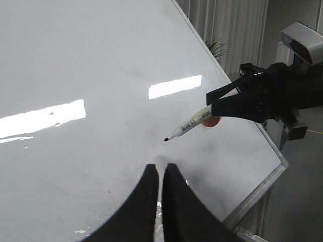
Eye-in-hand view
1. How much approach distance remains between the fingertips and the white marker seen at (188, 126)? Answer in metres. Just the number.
0.235
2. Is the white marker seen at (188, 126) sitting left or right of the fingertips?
right
